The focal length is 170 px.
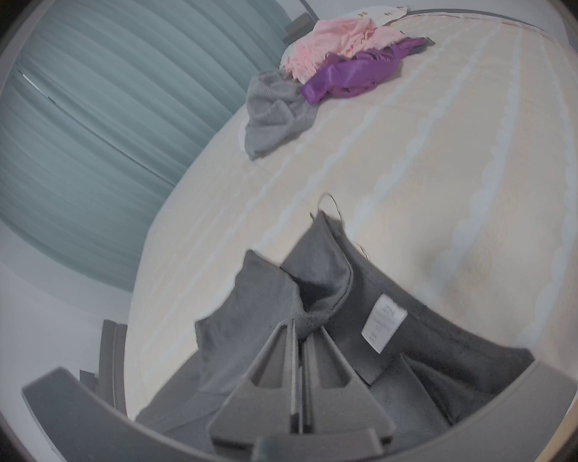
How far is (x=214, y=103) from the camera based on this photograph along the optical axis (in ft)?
3.60

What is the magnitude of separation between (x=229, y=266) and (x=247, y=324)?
9.0 centimetres

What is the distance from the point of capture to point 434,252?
0.09 m

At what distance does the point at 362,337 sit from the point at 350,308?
0.070 feet

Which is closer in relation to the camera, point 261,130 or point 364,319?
point 364,319

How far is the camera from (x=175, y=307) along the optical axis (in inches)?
11.09

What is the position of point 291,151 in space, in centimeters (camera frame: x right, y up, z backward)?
(0.4, 12.6, -25.7)

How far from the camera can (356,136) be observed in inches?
7.29

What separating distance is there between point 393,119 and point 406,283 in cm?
18.4

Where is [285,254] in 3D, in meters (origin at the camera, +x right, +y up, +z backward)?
(-0.003, -0.024, -0.173)

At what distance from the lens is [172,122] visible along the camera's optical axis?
3.441ft

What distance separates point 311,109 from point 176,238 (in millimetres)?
473

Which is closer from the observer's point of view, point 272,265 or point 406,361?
point 406,361

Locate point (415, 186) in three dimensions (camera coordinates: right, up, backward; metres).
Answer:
(0.105, 0.038, -0.120)

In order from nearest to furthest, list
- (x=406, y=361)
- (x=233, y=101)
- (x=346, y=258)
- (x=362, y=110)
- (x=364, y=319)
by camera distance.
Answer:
(x=406, y=361), (x=364, y=319), (x=346, y=258), (x=362, y=110), (x=233, y=101)

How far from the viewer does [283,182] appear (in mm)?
232

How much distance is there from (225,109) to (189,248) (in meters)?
1.33

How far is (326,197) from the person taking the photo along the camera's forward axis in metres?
0.17

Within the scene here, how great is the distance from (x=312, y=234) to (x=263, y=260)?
0.223 ft

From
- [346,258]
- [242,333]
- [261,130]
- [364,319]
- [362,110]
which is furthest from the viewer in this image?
[261,130]

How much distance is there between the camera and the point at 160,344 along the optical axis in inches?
10.75

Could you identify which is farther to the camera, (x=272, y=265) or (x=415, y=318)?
(x=272, y=265)

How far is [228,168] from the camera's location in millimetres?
409
